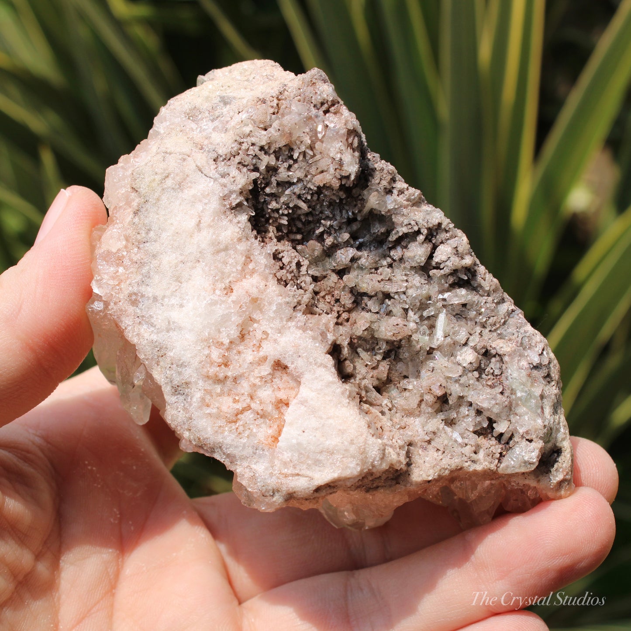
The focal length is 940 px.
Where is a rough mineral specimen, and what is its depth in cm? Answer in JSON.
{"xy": [315, 314], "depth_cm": 18.0}
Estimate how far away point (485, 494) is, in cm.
19.8
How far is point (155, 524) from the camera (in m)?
0.214
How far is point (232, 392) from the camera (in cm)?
17.4
